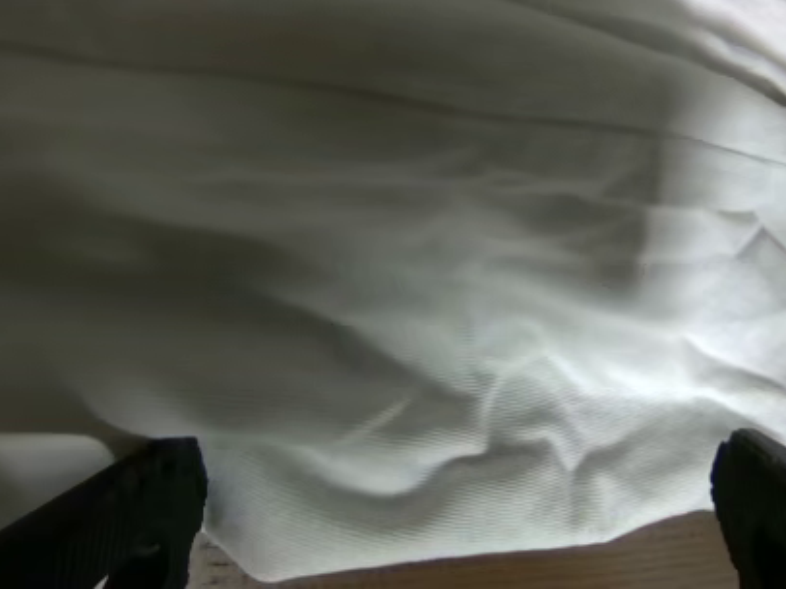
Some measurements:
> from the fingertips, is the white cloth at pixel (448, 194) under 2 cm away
No.
